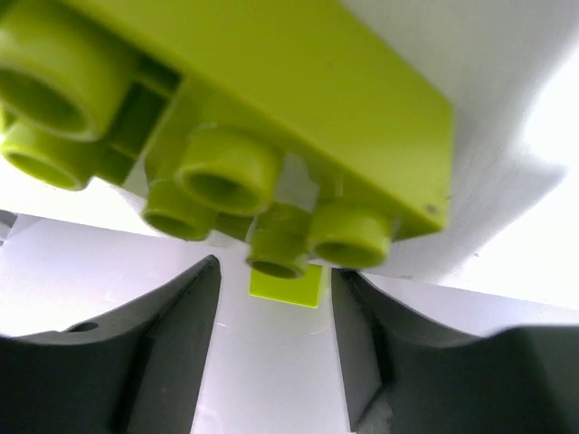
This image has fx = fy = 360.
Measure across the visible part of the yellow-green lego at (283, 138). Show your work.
Physical size ≈ 5.1 cm
Edges: (6, 138), (451, 138)
Size in the image = 451 - 6 = 445 px
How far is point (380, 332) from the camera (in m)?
0.074
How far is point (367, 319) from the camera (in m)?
0.083
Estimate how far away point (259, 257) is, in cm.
5.1
